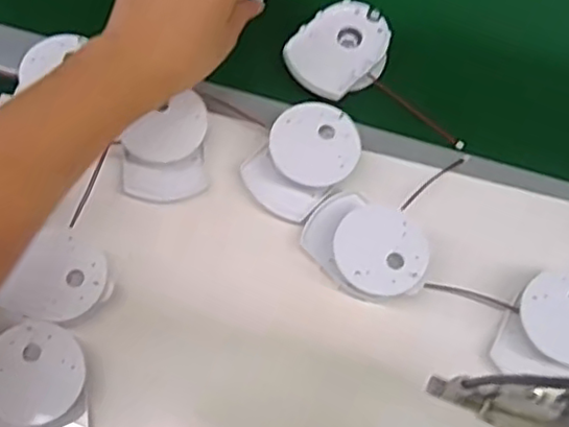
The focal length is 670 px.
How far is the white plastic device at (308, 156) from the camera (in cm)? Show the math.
Endpoints: (344, 112), (259, 205)
True size ≈ 9.0 cm
Size in pixels = √((344 - 259)² + (205 - 112)²) = 126 px
Depth = focal length · true size / size in pixels = 670 · 9.0 / 126 = 47.9 cm
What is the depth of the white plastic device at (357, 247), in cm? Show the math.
Endpoints: (320, 204), (418, 290)
True size ≈ 9.0 cm
Size in pixels = √((418 - 320)² + (290 - 204)²) = 130 px
Depth = focal length · true size / size in pixels = 670 · 9.0 / 130 = 46.4 cm
